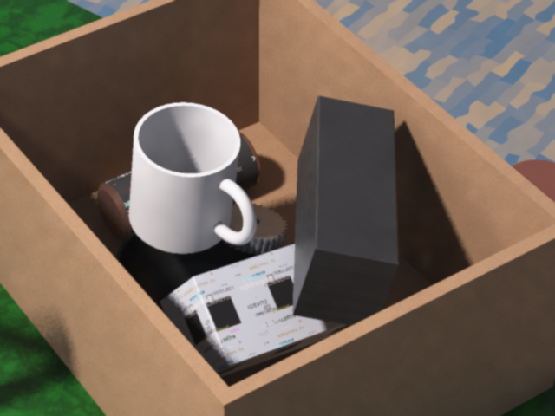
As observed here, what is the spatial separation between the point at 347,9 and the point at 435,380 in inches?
63.35

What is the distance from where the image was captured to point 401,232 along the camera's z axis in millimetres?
1404

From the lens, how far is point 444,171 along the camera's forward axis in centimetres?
131.0

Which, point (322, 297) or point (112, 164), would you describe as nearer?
point (322, 297)

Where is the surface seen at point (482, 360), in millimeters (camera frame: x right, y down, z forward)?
(148, 110, 1232)

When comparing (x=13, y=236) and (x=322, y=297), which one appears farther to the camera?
(x=13, y=236)

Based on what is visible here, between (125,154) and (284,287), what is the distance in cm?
26.4

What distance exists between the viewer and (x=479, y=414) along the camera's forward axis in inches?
50.21

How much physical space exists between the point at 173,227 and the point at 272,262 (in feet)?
0.287

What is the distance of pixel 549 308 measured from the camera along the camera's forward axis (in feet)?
4.086

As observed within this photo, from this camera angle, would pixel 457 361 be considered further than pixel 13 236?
No

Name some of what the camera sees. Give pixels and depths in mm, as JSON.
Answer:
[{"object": "mug", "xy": [185, 198], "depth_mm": 1285}]

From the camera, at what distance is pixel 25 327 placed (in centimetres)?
135.9

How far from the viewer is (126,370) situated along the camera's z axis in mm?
1212

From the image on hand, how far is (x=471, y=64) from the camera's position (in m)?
2.653

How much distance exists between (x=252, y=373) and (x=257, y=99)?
30.6 centimetres

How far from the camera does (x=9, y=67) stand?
1338mm

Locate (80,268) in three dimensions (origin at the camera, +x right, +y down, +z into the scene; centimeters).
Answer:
(-14.0, 4.3, 121.1)
